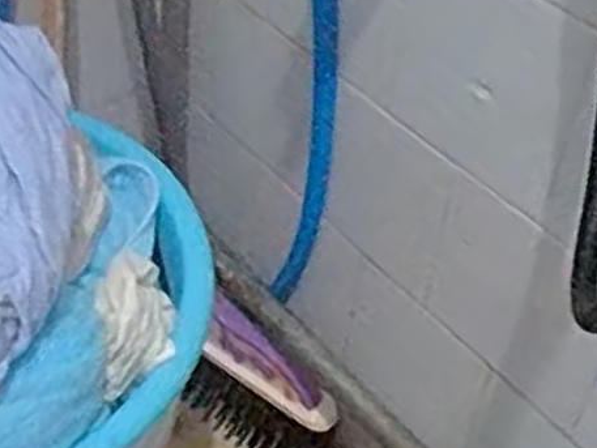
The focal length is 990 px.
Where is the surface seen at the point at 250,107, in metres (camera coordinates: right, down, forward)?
(-0.046, -0.112, 0.946)

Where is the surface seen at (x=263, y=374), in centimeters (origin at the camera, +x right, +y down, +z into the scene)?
(-3.6, 15.1, 100.5)

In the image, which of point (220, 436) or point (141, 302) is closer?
point (141, 302)

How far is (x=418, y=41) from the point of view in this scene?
0.69 m

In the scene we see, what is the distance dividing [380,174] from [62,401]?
13.82 inches

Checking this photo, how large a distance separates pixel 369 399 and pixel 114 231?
0.34 metres

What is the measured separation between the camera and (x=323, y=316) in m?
0.92

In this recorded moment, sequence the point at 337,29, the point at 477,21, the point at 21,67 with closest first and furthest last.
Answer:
1. the point at 21,67
2. the point at 477,21
3. the point at 337,29

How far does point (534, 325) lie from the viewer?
2.353 feet

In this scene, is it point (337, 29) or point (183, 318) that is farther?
point (337, 29)

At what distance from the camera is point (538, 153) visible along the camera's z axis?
2.096 ft

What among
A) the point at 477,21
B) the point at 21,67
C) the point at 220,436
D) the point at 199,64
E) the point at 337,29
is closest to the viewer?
the point at 21,67

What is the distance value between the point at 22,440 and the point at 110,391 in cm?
7.6

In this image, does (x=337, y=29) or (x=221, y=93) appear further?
(x=221, y=93)

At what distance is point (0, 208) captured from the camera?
20.35 inches

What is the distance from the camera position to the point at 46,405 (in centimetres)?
54.2

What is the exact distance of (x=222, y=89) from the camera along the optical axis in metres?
0.94

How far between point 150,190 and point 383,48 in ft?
0.65

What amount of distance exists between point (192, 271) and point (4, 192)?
0.602ft

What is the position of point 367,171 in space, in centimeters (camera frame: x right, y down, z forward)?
(5.6, -4.3, 81.3)

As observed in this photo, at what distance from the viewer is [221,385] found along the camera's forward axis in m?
1.03

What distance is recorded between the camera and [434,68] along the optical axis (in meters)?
0.69

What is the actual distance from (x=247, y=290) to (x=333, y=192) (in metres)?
0.17
